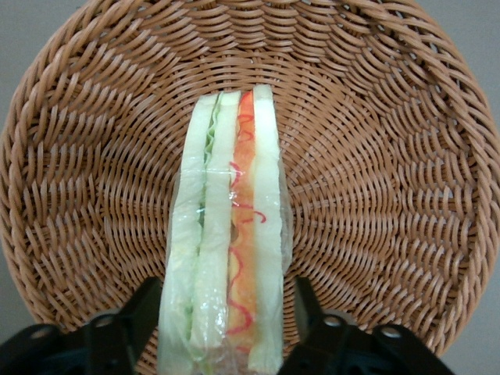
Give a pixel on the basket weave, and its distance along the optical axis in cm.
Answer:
(375, 156), 20.5 cm
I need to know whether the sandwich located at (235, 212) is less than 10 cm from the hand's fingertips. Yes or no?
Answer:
Yes.
